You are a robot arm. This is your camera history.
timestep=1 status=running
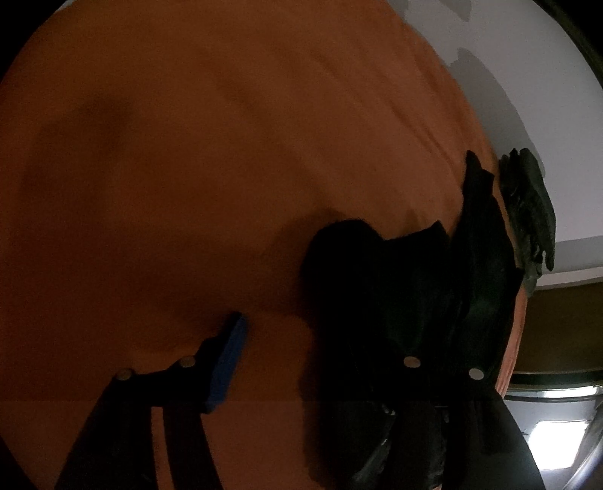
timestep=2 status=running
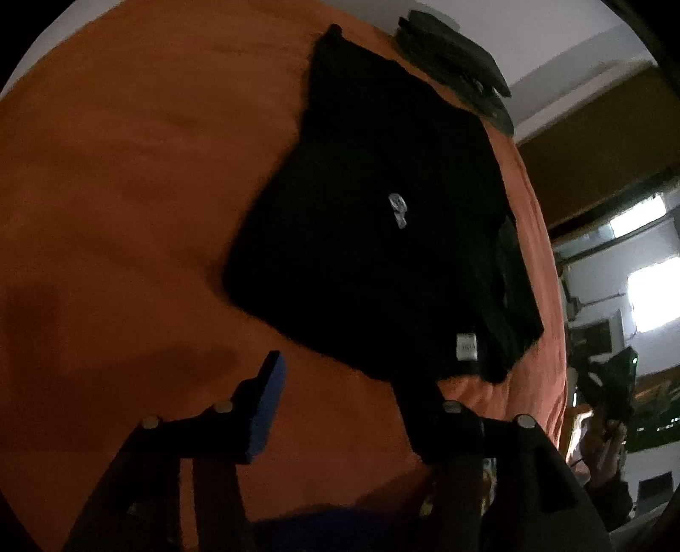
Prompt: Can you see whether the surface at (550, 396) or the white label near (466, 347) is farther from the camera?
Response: The surface at (550, 396).

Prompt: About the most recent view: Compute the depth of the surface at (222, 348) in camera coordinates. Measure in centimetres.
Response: 17.1 centimeters.

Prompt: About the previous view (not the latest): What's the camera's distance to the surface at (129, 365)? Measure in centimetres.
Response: 6.9 centimeters.

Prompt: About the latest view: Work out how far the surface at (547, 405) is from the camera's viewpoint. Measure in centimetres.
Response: 38.8 centimeters.

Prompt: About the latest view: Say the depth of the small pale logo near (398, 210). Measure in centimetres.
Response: 28.2 centimeters.

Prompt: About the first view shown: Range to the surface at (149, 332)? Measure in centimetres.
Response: 7.6 centimeters.

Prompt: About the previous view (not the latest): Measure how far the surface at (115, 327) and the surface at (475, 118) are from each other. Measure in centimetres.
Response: 75.7 centimeters.

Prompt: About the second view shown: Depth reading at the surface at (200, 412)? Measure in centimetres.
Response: 15.0 centimeters.

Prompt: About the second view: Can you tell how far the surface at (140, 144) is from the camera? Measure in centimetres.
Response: 16.6 centimeters.

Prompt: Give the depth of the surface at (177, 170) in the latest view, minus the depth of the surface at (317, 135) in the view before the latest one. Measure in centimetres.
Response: 5.1 centimeters.

